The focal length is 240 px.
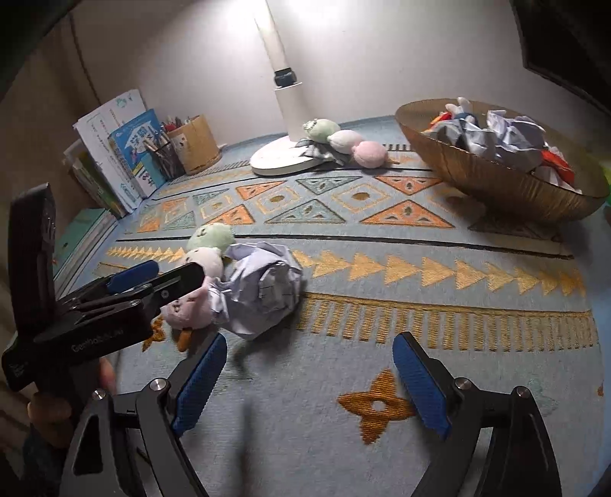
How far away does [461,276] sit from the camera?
14.3 centimetres

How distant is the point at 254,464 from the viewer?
0.322ft

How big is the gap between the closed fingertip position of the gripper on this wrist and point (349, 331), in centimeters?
2.8

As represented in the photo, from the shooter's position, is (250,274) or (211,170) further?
(211,170)

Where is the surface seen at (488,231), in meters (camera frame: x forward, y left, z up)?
(0.160, -0.158, 0.035)

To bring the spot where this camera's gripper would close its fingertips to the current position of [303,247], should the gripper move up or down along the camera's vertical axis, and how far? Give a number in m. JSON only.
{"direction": "up", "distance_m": 0.057}

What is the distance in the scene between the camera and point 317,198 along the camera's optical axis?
0.813 ft

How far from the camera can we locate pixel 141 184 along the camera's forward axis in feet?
1.484

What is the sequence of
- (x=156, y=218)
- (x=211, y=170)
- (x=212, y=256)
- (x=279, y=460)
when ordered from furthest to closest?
(x=211, y=170)
(x=156, y=218)
(x=212, y=256)
(x=279, y=460)

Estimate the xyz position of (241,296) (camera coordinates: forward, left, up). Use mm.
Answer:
(132, 39, -15)

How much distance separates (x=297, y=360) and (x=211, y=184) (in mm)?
353

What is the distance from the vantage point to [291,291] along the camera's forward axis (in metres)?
0.151

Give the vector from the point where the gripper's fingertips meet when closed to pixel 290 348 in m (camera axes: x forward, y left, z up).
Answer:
(0.015, 0.012, -0.013)

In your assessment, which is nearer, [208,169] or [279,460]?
[279,460]

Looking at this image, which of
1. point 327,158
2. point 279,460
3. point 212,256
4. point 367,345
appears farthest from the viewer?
point 327,158

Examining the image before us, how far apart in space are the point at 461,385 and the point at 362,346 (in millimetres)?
72

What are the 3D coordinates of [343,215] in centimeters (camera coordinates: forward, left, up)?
(21.7, -3.4, 5.2)

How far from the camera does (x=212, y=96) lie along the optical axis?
37.9 centimetres

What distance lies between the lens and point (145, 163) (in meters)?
0.444

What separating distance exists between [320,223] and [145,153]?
0.541m

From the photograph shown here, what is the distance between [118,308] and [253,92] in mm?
462

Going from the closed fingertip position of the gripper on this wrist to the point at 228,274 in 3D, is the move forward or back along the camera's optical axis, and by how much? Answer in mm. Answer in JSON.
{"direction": "forward", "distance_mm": 75}

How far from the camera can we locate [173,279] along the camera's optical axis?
133mm

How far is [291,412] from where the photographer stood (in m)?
0.117

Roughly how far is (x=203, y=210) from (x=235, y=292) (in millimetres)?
233

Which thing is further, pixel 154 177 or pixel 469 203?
pixel 154 177

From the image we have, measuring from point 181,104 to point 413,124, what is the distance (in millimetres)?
518
